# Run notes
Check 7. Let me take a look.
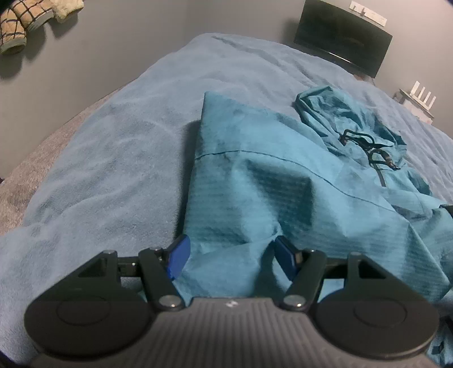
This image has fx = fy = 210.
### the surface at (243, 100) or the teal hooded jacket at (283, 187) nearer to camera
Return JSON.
{"estimate": "teal hooded jacket at (283, 187)"}

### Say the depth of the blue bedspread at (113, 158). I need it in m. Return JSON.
{"estimate_m": 0.260}

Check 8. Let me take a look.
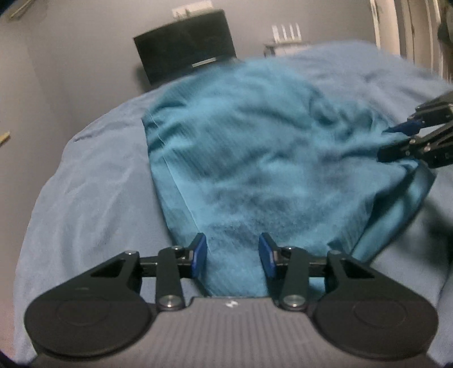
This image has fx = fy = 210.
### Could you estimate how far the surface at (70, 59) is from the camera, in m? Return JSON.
{"estimate_m": 1.369}

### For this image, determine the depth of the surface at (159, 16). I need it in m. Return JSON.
{"estimate_m": 1.400}

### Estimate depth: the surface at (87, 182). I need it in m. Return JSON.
{"estimate_m": 0.464}

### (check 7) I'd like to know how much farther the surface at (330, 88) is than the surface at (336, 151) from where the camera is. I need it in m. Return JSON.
{"estimate_m": 0.097}

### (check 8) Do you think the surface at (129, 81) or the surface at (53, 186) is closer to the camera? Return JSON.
{"estimate": "surface at (53, 186)"}

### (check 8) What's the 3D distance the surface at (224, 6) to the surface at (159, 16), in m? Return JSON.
{"estimate_m": 0.621}

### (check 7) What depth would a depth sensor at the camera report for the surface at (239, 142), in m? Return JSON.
{"estimate_m": 0.195}

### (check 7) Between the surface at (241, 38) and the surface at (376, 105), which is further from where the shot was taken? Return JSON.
{"estimate": "surface at (241, 38)"}

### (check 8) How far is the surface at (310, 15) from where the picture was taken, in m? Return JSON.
{"estimate_m": 1.591}

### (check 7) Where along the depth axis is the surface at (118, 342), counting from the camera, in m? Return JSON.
{"estimate_m": 0.040}

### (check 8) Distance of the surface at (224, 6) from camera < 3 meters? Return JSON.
{"estimate": true}

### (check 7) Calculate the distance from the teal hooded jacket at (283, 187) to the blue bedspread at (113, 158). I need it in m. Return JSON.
{"estimate_m": 0.224}

